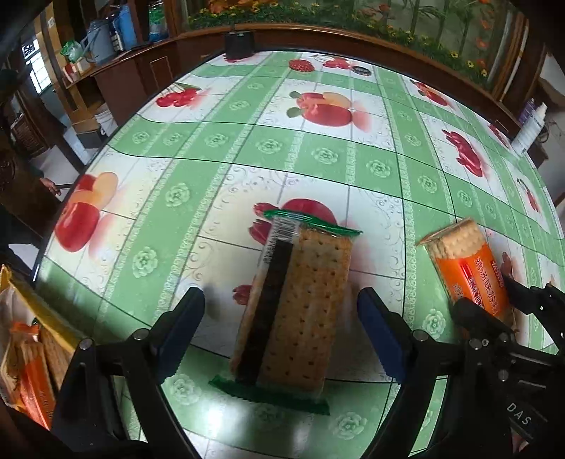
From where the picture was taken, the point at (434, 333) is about 105 millimetres away.
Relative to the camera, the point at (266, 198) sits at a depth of 151 millimetres.
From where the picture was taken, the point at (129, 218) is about 144 millimetres away.
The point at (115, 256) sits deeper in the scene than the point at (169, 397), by 41 millimetres.
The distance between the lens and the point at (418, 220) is 145 millimetres.
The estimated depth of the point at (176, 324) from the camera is 77 millimetres.
